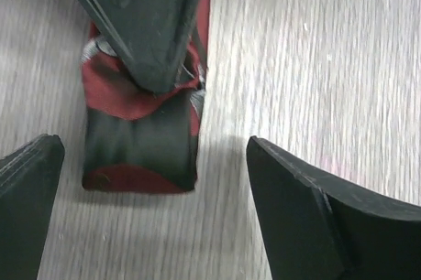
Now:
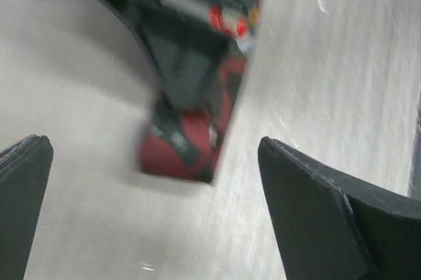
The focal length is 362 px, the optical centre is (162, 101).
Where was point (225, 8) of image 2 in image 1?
moved
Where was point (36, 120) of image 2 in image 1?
out of view
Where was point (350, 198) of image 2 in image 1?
on the gripper
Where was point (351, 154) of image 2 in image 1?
[418, 67]
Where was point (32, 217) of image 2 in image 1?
on the gripper
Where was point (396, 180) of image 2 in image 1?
out of view
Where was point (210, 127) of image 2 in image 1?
moved
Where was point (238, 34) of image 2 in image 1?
moved
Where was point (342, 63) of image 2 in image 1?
out of view
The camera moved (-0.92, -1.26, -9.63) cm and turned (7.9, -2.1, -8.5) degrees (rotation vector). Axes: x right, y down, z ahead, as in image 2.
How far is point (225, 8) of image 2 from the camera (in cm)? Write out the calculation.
Match in image 1: it moved, so can't triangulate
Depth by eye ≈ 17.7 cm
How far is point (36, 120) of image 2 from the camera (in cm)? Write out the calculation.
Match in image 1: out of view, so can't triangulate
Depth by eye ≈ 25.0 cm
